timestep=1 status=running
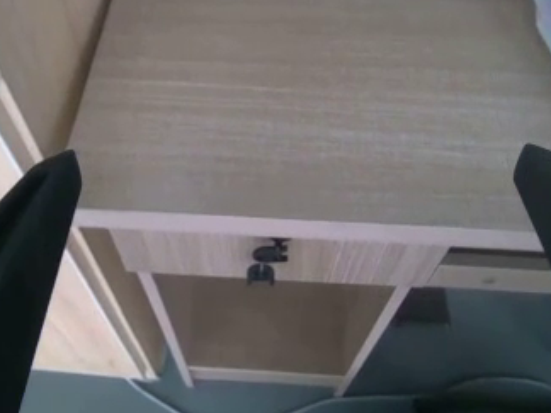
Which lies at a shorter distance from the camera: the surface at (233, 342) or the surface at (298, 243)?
surface at (298, 243)
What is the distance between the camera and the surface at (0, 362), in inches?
3.5
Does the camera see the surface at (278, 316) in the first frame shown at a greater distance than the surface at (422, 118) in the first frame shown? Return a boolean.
True
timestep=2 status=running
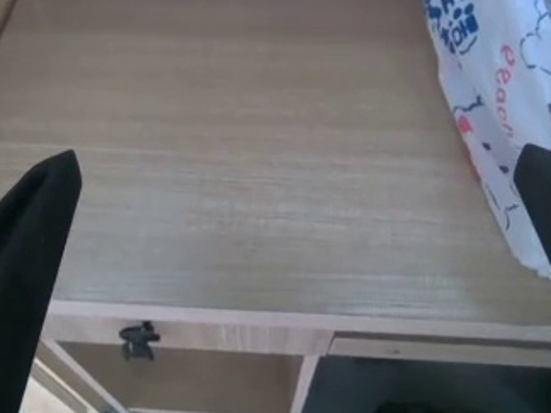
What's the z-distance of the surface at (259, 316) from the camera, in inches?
14.7
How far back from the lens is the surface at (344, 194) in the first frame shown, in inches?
16.4
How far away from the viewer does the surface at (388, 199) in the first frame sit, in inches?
16.4
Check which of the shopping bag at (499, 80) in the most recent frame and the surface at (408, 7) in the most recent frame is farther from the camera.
surface at (408, 7) in the most recent frame
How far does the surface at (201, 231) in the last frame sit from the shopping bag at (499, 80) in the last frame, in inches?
8.7
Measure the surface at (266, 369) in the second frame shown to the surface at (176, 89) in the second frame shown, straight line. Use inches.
22.3
